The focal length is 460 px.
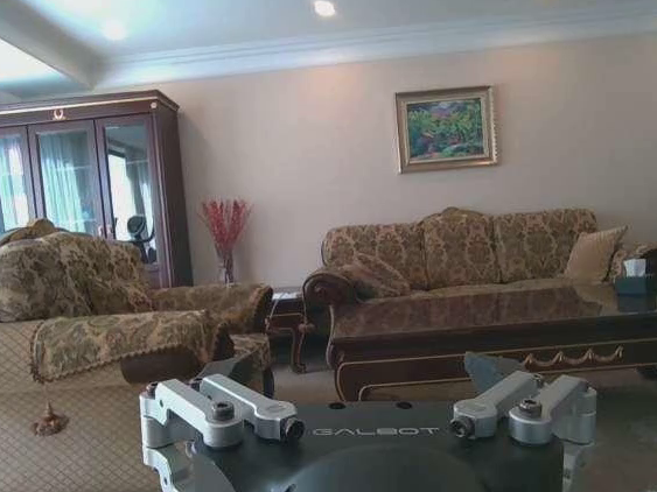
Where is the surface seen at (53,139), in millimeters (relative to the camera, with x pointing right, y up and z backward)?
(-2082, 807, -3512)

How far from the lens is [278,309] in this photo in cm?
298.7

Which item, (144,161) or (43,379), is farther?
(144,161)

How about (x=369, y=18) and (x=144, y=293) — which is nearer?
(x=144, y=293)

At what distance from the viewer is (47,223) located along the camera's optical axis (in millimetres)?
1957

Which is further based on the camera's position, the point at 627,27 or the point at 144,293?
the point at 627,27

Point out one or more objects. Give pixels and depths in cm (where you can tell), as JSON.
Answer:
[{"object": "glass-fronted cabinet", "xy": [71, 185]}, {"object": "tissue box", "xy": [631, 275], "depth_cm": 201.2}]

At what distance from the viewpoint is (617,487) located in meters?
1.424

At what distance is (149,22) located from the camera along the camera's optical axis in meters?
3.352

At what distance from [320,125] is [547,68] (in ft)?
6.220

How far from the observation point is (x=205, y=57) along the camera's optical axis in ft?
12.577

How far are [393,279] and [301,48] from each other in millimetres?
2103

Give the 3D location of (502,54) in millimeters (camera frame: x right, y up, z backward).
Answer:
(1409, 1554, -3713)

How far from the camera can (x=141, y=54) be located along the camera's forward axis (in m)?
3.825

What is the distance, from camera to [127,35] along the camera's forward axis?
11.485 ft

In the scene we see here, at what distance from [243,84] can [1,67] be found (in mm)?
1722

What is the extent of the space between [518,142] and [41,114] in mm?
3695

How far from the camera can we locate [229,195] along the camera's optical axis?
384.5cm
